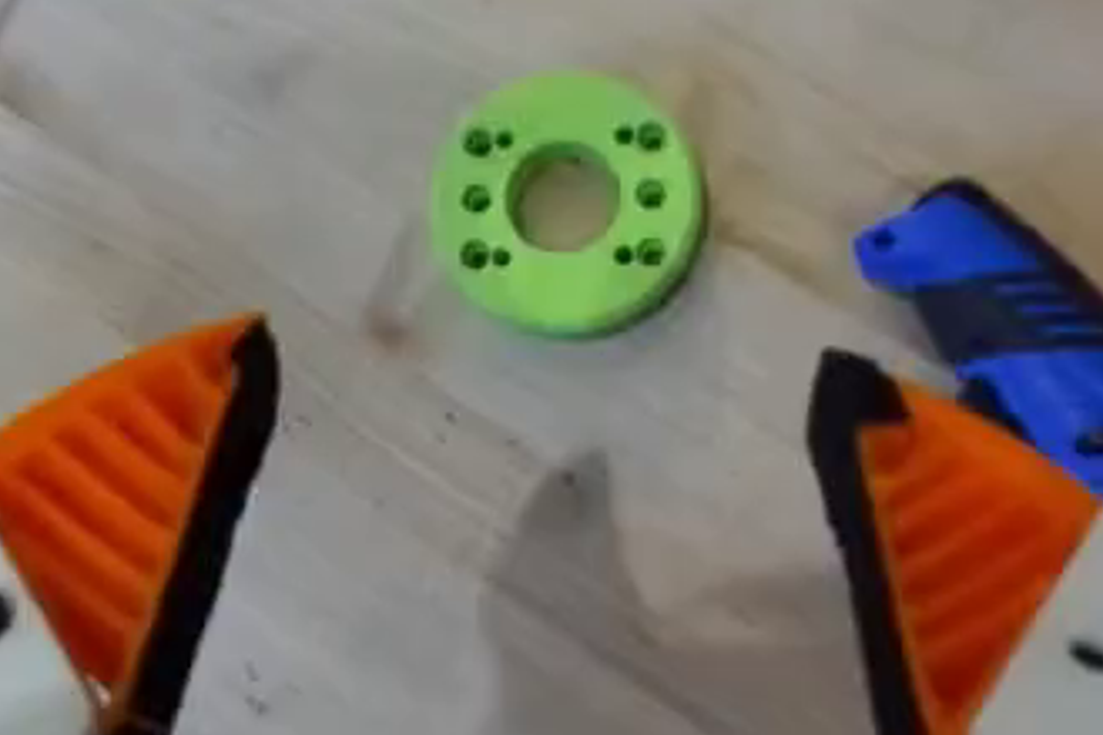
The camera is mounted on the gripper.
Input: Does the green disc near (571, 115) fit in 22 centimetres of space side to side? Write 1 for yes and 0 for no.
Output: 1
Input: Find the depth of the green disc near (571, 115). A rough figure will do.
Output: Roughly 40 centimetres
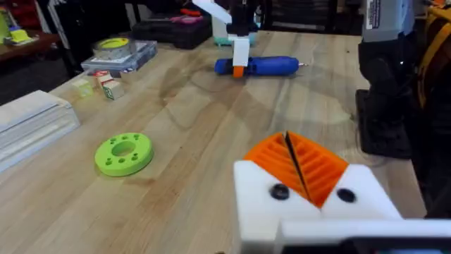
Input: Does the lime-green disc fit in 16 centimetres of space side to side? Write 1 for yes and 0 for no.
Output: 1
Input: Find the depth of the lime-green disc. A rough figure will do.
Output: Roughly 43 centimetres
